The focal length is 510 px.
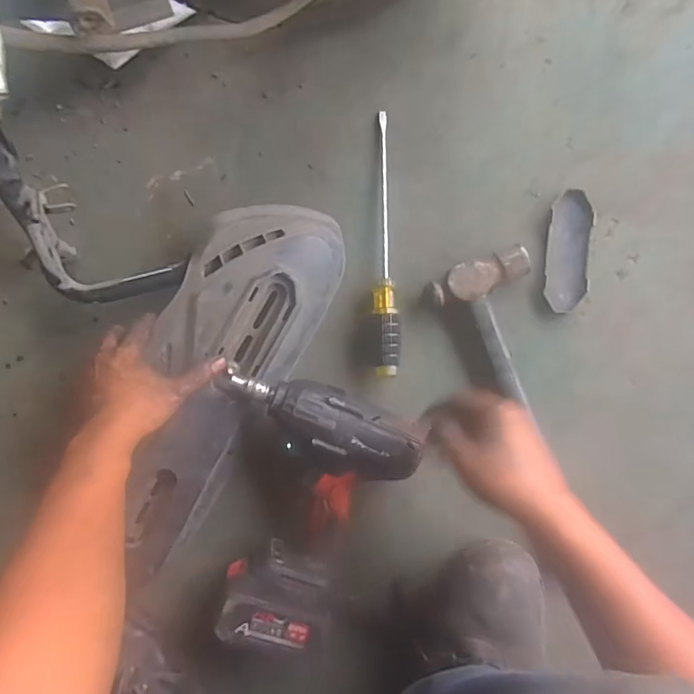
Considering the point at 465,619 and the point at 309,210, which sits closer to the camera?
the point at 465,619

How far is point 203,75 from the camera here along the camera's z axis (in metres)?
0.59

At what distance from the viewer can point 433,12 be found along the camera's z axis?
22.08 inches

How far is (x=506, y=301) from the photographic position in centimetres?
55.5

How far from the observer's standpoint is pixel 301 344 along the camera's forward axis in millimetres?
557

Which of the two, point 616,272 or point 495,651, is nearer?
point 495,651

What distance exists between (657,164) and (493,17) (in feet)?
0.79

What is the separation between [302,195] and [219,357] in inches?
8.42

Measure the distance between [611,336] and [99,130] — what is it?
63.0 cm

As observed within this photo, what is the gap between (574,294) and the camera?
1.768ft

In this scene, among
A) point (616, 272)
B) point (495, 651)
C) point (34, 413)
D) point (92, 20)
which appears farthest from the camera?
point (34, 413)

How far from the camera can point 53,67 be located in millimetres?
599

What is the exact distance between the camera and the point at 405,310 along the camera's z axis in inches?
21.85

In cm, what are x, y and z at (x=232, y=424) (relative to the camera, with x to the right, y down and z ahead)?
(-12.2, 8.2, 54.0)

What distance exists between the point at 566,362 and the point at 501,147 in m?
0.25

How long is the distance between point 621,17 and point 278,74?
376 millimetres

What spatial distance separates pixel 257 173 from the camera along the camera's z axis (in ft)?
1.92

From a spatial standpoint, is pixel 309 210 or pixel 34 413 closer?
pixel 309 210

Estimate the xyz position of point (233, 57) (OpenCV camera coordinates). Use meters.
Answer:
(-0.132, -0.335, 0.587)

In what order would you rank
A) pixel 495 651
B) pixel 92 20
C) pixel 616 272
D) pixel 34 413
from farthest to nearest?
pixel 34 413 > pixel 616 272 > pixel 495 651 > pixel 92 20

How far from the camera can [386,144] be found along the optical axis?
56.7 centimetres

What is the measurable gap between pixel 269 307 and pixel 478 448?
26.0 centimetres

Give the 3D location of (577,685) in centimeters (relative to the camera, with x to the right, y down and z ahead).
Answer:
(11.6, 17.1, 25.6)
